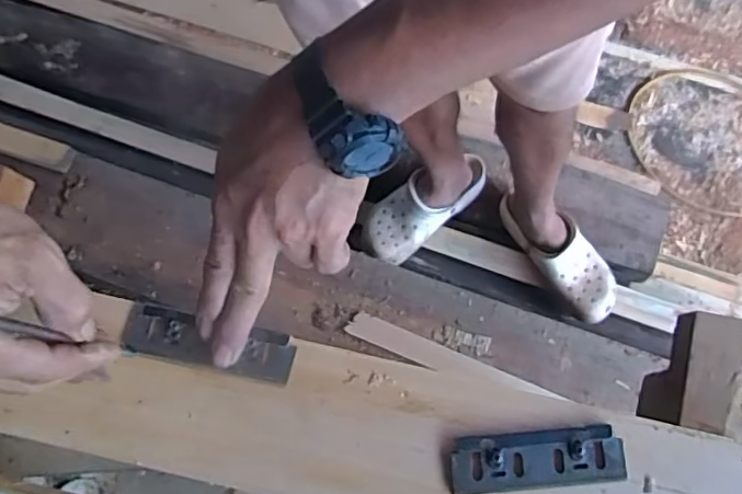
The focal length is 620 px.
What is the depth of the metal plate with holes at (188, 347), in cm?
40.4
